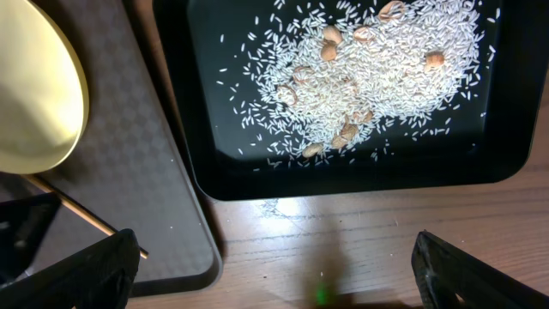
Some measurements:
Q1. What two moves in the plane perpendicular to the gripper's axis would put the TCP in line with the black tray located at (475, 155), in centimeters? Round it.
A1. 19 cm right and 4 cm down

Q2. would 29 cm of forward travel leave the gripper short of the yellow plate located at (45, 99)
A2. No

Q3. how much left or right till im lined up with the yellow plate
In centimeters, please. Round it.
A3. 23 cm left

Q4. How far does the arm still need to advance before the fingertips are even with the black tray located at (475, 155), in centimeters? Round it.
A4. About 16 cm

